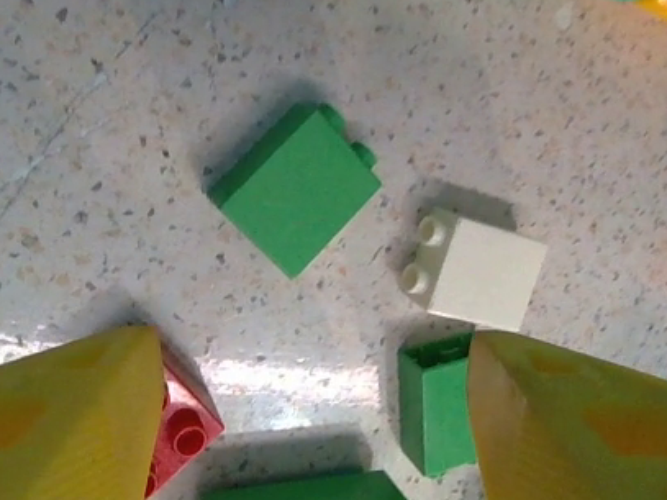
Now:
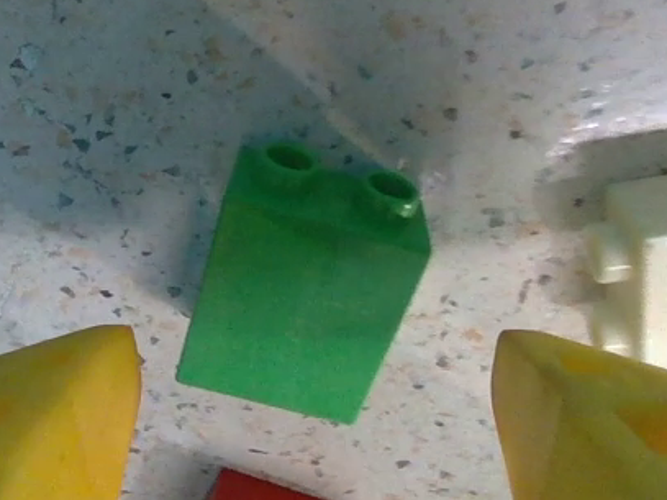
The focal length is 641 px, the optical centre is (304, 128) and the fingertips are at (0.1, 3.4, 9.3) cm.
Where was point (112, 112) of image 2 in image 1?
[249, 50]
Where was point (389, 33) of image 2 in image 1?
[386, 85]
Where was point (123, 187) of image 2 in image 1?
[224, 93]
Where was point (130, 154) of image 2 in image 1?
[241, 77]
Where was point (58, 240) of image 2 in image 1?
[163, 104]
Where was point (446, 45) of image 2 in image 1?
[403, 103]
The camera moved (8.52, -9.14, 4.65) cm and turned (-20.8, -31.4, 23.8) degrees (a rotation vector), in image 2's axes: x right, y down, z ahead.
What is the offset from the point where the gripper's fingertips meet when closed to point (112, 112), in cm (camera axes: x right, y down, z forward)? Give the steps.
Match in image 1: (249, 50)
Lens distortion: small
Corrected for the turn = (249, 50) rotated by (20.8, 31.4, -23.8) degrees = (539, -277)
Parallax in x = 539 - 112 = 427 px
Pixels from centre = 539 - 304 = 235 px
Depth = (focal length · move right - pixels from centre · move ahead) / parallax = (641 · 8.52 - 235 · 4.65) / 427 = (5461.32 - 1092.75) / 427 = 4368.57 / 427 = 10.2 cm
Right of the camera = (x - centre x) · depth / focal length = (112 - 304) · 10.2 / 641 = -3.1 cm
Down from the camera = (y - centre y) · depth / focal length = (112 - 128) · 10.2 / 641 = -0.3 cm
Offset = (right, down, depth) - fingertips = (-3.1, -0.3, 10.2) - (0.1, 3.4, 9.3) = (-3.2, -3.7, 0.9) cm
Is that point where the fingertips would close? no
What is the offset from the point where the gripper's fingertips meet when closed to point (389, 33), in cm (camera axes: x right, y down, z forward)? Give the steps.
Match in image 1: (386, 85)
Lens distortion: small
Corrected for the turn = (386, 85) rotated by (20.8, 31.4, -23.8) degrees = (748, -351)
Parallax in y = -351 - 33 = -384 px
Pixels from centre = -351 - 128 = -479 px
Depth = (focal length · move down - pixels from centre · move ahead) / parallax = (641 · (-9.14) - (-479) · 4.65) / (-384) = (-5858.74 - (-2227.35)) / (-384) = -3631.39 / (-384) = 9.5 cm
Right of the camera = (x - centre x) · depth / focal length = (389 - 304) · 9.5 / 641 = 1.3 cm
Down from the camera = (y - centre y) · depth / focal length = (33 - 128) · 9.5 / 641 = -1.4 cm
Offset = (right, down, depth) - fingertips = (1.3, -1.4, 9.5) - (0.1, 3.4, 9.3) = (1.2, -4.8, 0.2) cm
Is that point where the fingertips would close? no
